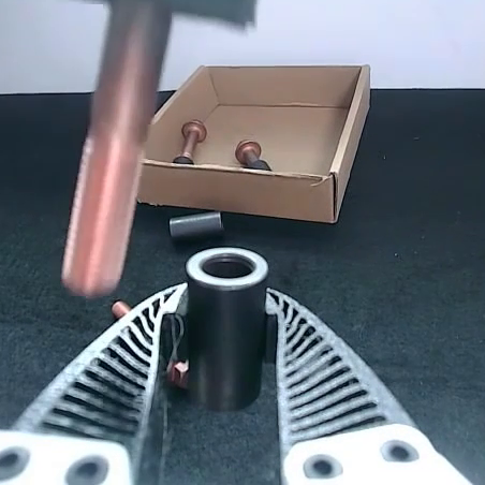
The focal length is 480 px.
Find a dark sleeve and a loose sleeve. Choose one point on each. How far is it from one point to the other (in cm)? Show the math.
Dark sleeve: at (225, 329), depth ≈ 11.4 cm
Loose sleeve: at (194, 224), depth ≈ 32.1 cm
Difference across the image ≈ 4.1 cm
Depth difference = 32.1 − 11.4 = 20.7 cm
Distance = √(difference across the image² + depth difference²) = √(4.1² + 20.7²) = 21.1 cm
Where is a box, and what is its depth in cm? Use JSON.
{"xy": [331, 189], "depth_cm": 30.2}
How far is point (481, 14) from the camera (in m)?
0.388
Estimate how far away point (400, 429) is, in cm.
8.4
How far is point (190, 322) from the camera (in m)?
0.119
